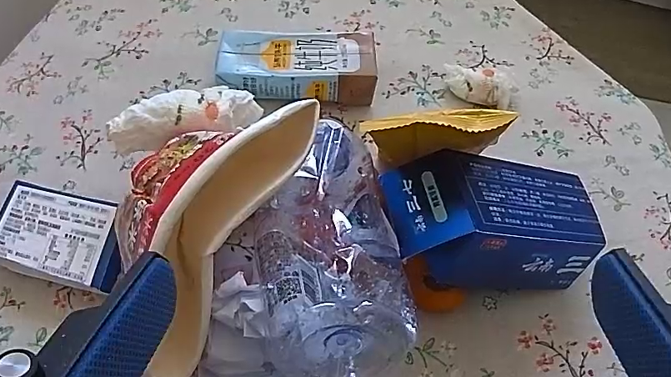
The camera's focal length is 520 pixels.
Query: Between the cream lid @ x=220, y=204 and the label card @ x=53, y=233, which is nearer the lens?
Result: The cream lid
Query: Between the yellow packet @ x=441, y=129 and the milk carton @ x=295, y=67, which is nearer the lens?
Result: The yellow packet
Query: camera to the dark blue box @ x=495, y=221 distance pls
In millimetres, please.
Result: 246 millimetres
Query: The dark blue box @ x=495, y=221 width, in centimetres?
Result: 7.3 centimetres
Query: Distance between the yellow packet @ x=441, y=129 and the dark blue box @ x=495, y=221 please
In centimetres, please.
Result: 5.3 centimetres
